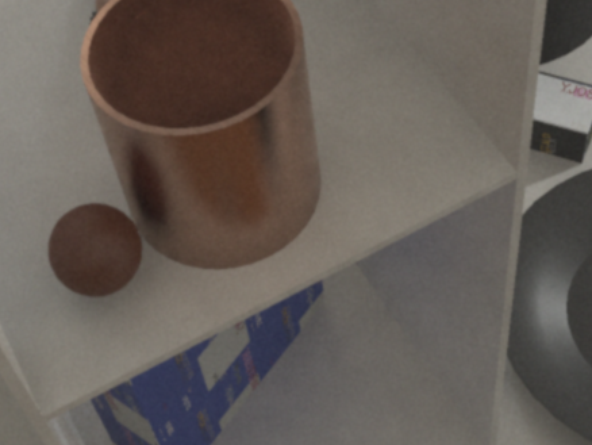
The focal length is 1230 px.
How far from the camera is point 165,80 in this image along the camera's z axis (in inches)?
21.49

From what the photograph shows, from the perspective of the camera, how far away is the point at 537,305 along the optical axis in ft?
2.803

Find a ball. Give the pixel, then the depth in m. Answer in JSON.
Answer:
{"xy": [95, 249], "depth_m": 0.499}

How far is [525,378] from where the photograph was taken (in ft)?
2.670

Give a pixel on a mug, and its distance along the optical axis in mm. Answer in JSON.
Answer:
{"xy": [199, 77], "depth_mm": 553}

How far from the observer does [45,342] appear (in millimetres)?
519

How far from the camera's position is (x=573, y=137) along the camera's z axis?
90.7cm

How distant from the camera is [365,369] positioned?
2.771 ft

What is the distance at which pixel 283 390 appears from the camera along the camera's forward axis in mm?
841
